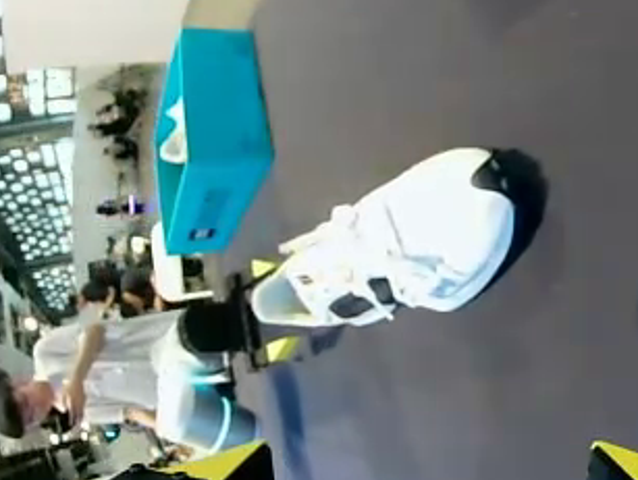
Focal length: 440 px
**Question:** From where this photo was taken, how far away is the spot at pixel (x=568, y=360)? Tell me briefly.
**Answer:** 25.7 centimetres or so.

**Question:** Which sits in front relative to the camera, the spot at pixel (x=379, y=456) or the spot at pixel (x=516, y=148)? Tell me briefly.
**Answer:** The spot at pixel (x=516, y=148), by the look of it.

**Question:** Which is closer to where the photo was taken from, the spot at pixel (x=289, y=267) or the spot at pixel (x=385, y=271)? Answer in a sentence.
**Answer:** Pretty sure it's the spot at pixel (x=385, y=271).

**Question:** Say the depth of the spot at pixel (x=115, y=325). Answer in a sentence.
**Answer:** I'd estimate 165.3 centimetres.

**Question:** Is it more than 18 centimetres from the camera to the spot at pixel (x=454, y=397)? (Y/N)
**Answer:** Y

